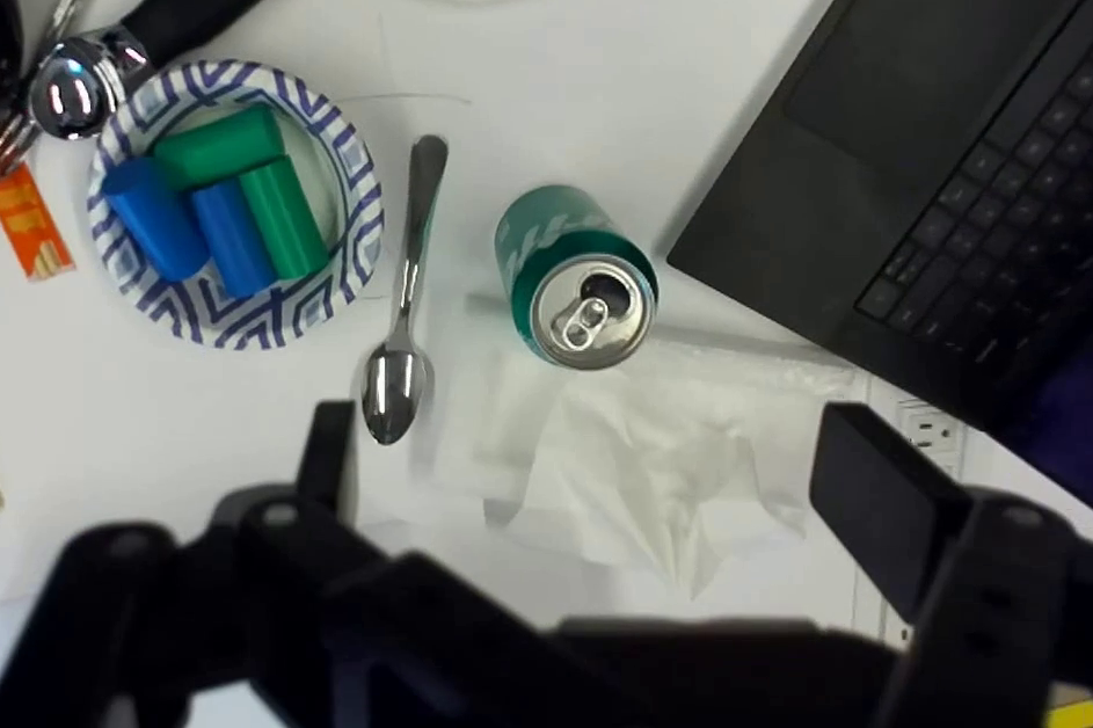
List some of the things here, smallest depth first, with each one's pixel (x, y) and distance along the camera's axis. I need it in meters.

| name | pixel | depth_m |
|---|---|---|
| green soda can | [582, 296] | 0.359 |
| green cylinder | [233, 145] | 0.428 |
| blue cylinder | [161, 223] | 0.433 |
| blue cylinder | [228, 226] | 0.440 |
| green cylinder | [285, 221] | 0.441 |
| patterned paper bowl | [335, 167] | 0.449 |
| silver spoon | [398, 375] | 0.498 |

